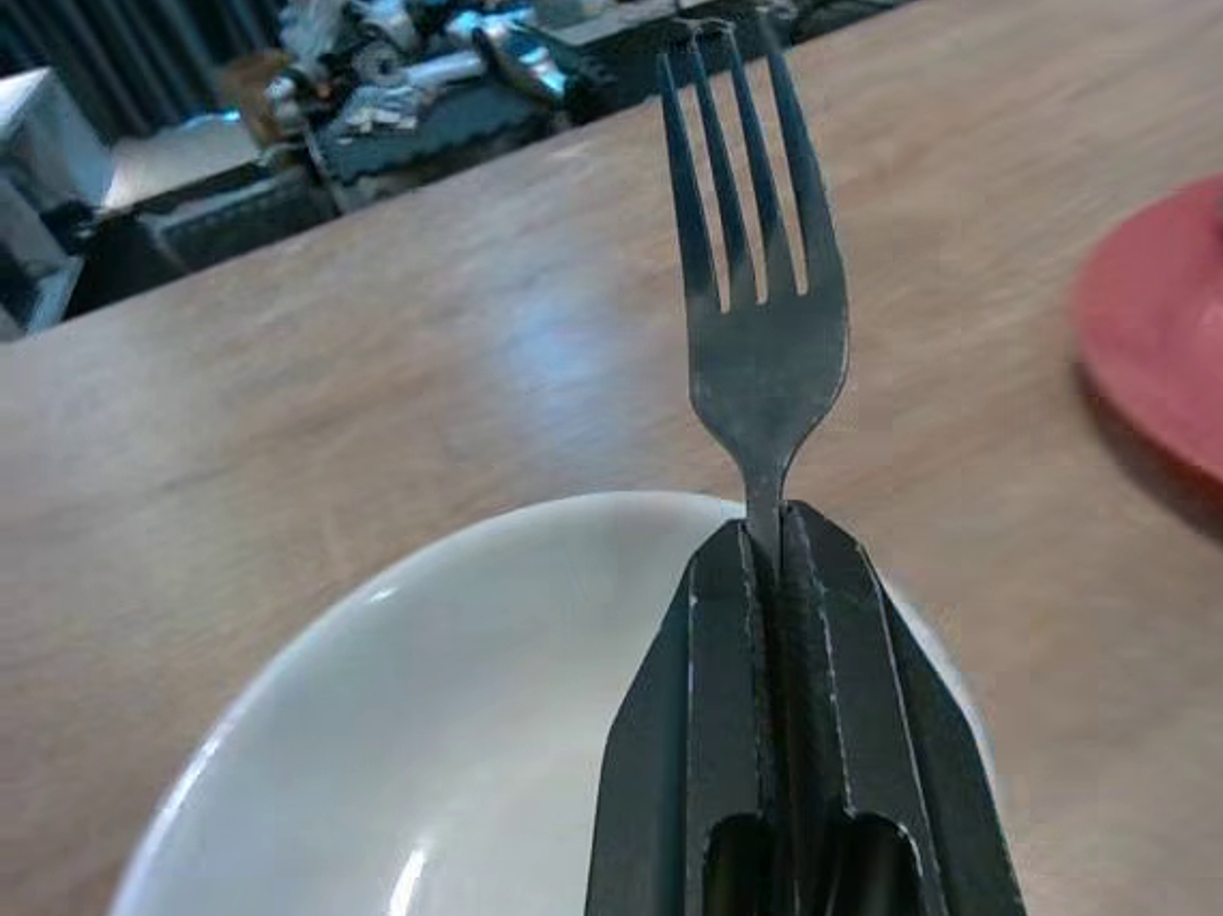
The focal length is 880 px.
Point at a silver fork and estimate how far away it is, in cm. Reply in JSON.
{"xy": [769, 357], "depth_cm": 12.2}
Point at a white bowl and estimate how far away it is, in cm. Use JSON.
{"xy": [393, 790], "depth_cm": 17.6}
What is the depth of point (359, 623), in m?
0.177
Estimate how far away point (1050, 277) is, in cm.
30.8
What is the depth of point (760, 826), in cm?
6.5
